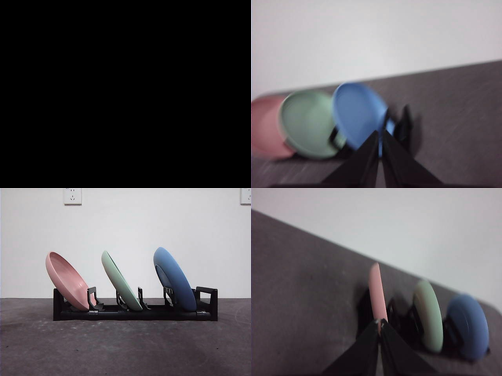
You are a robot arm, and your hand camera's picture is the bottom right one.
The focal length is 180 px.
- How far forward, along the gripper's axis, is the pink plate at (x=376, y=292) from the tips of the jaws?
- approx. 225 millimeters
